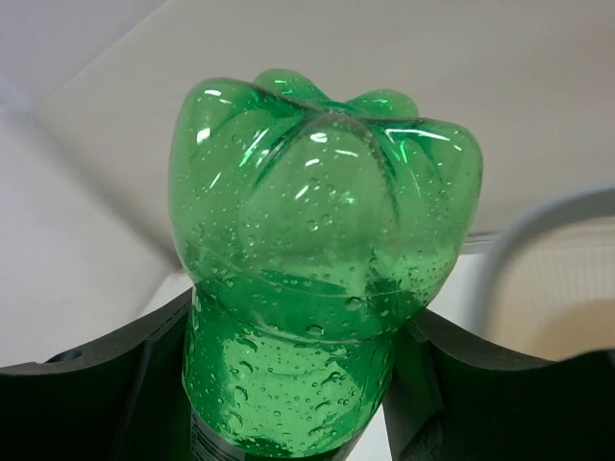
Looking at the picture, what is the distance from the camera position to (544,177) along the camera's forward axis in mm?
525

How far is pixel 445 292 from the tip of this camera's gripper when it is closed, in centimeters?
48.4

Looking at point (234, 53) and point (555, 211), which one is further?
point (234, 53)

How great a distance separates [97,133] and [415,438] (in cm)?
92.0

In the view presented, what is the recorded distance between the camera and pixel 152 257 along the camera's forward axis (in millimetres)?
1031

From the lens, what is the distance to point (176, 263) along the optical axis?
1.09m

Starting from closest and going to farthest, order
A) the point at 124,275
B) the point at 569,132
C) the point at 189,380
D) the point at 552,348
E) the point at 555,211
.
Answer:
the point at 189,380 < the point at 555,211 < the point at 552,348 < the point at 569,132 < the point at 124,275

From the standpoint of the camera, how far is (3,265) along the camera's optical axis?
770mm

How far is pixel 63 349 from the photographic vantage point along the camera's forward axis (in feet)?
2.74

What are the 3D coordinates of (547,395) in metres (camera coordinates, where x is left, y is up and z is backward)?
(-0.028, -0.019, -0.043)

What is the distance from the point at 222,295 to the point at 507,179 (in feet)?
1.85

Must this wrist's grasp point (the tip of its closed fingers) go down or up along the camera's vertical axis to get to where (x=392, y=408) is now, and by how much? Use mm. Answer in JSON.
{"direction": "down", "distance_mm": 32}

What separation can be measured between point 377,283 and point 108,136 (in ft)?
2.89

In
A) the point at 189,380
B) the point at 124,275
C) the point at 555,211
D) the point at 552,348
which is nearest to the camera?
the point at 189,380

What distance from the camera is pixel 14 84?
2.604 ft

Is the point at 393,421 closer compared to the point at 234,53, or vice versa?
the point at 393,421

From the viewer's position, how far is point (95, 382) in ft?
0.20

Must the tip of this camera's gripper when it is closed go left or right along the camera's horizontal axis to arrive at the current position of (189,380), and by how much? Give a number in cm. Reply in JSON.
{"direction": "left", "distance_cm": 2.5}

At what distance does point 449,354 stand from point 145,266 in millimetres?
1052

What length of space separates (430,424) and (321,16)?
50.1cm

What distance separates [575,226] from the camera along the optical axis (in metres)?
0.23

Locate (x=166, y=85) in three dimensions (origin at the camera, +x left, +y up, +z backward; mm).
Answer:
(245, 253, -648)

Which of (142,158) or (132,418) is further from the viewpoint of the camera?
(142,158)

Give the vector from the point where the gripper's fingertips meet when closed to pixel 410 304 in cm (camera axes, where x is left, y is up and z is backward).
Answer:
(-3.2, 0.1, 5.1)

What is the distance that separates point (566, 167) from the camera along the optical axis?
1.652ft

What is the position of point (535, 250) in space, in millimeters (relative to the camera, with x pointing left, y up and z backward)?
(-140, -11, -233)

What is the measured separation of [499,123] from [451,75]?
0.301 feet
